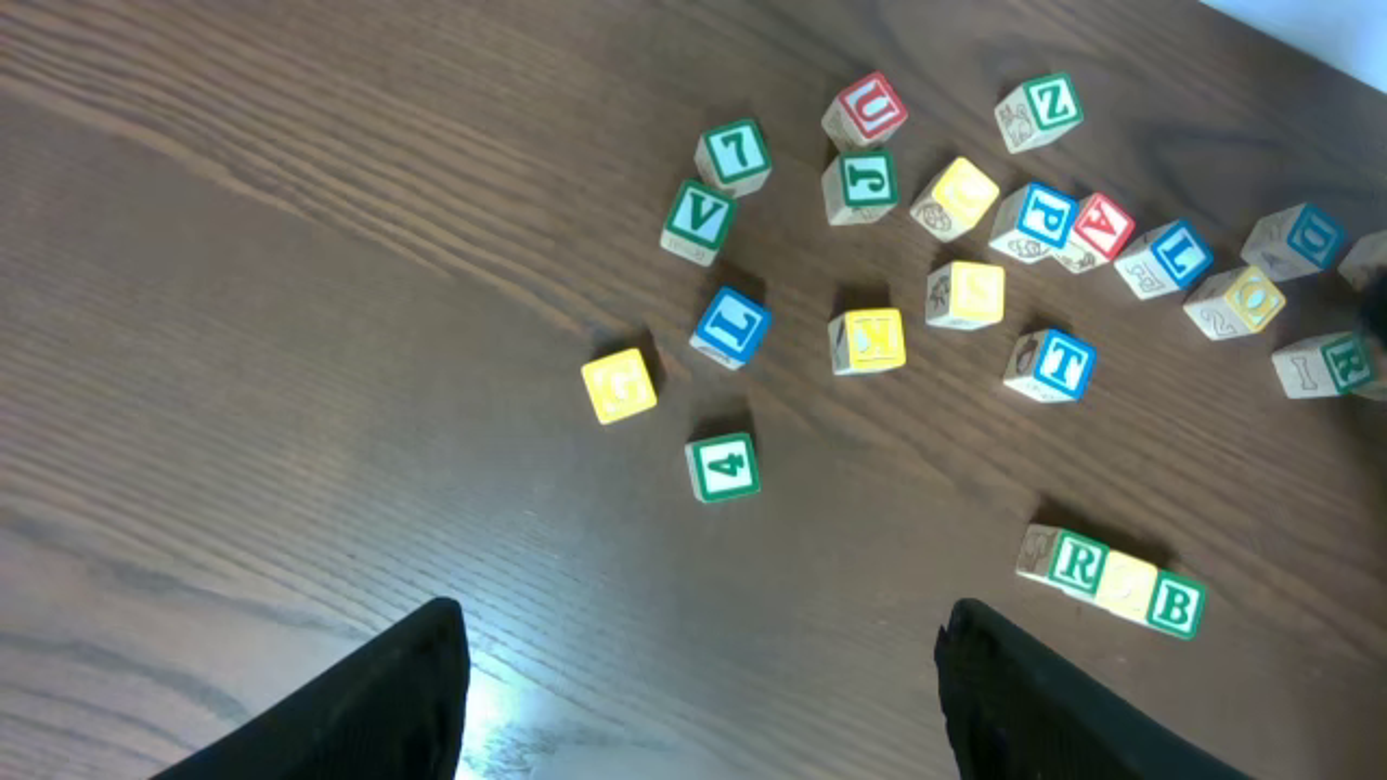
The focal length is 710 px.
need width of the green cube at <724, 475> 3.3 cm
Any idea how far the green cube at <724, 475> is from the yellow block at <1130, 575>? 22.6 cm
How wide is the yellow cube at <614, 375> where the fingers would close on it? 3.1 cm
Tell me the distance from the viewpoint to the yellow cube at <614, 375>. 34.8 cm
